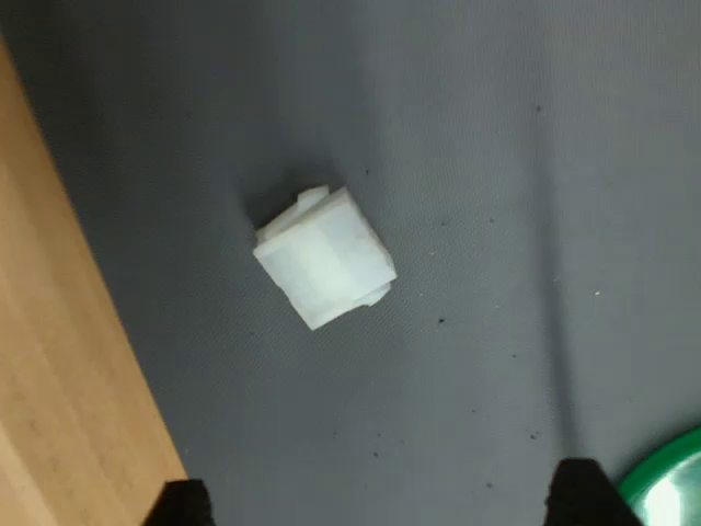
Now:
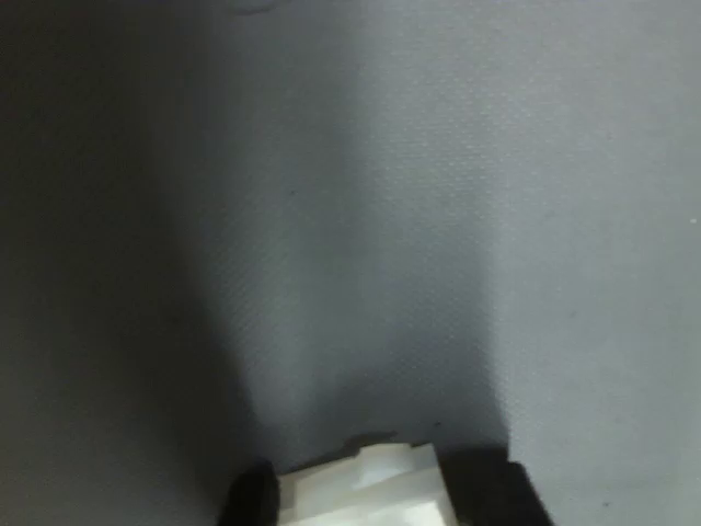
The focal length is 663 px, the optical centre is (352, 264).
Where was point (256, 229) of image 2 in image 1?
[238, 51]
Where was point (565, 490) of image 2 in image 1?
[478, 224]
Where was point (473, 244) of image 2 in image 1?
[380, 45]
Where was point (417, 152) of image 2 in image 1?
out of view
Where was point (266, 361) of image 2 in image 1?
[259, 146]
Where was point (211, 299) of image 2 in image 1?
[217, 104]
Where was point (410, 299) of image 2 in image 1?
[346, 90]
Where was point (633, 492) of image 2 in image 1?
[527, 221]
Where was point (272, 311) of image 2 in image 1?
[257, 109]
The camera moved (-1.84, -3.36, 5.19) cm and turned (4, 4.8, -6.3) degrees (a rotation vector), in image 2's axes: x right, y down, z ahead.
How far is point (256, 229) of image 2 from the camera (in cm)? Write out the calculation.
Same point in image 1: (238, 51)
Lens distortion: small
Corrected for the turn = (238, 51) rotated by (-4, -4.8, 6.3) degrees = (205, 84)
Shift in y = 84 − 229 = -145 px
Pixels from centre = 84 − 264 = -180 px
Depth = (focal length × move down − pixels from centre × move ahead) / shift = (663 × (-3.36) − (-180) × 5.19) / (-145) = (-2227.68 − (-934.2)) / (-145) = -1293.48 / (-145) = 8.9 cm
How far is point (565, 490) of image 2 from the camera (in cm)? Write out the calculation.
Same point in image 1: (478, 224)
Lens distortion: small
Corrected for the turn = (478, 224) rotated by (-4, -4.8, 6.3) degrees = (422, 281)
Shift in y = 281 − 490 = -209 px
Pixels from centre = 281 − 264 = 17 px
Depth = (focal length × move down − pixels from centre × move ahead) / shift = (663 × (-3.36) − 17 × 5.19) / (-209) = (-2227.68 − 88.23) / (-209) = -2315.91 / (-209) = 11.1 cm
